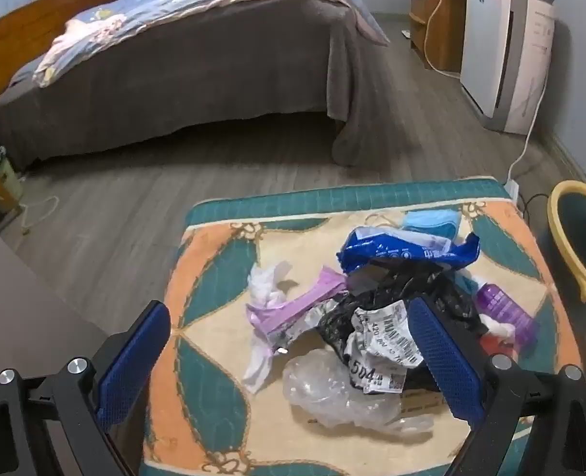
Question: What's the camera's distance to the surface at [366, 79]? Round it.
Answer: 76 centimeters

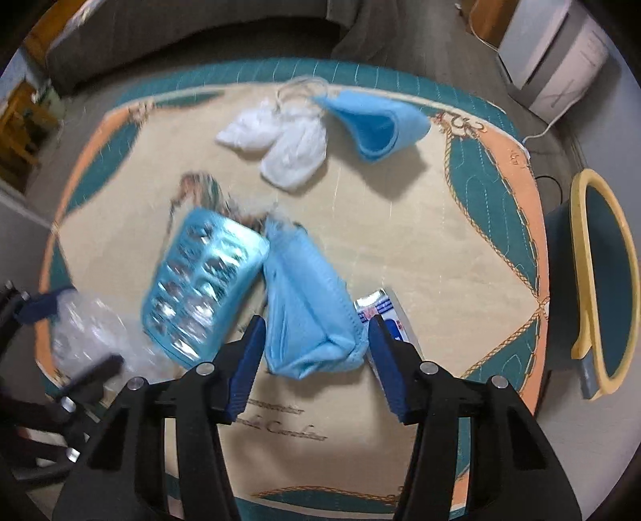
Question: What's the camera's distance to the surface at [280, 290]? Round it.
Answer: 12 centimeters

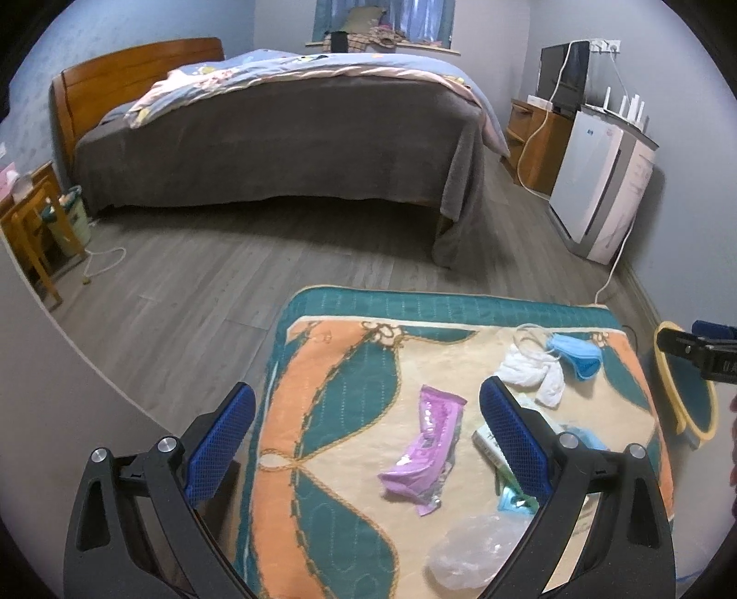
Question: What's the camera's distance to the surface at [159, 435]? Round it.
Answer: 21 centimeters

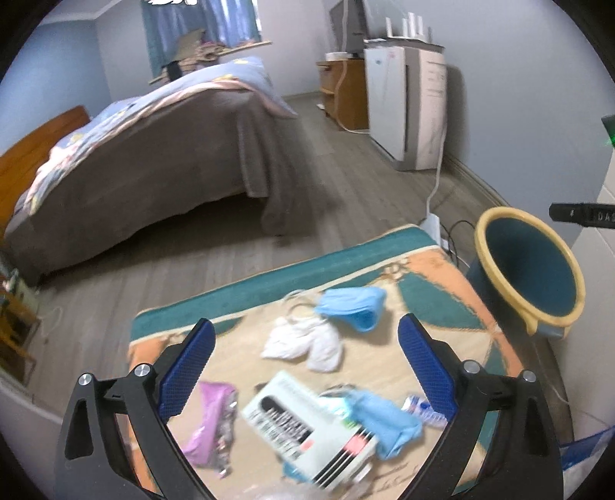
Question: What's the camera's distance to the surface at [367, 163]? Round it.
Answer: 104 centimeters

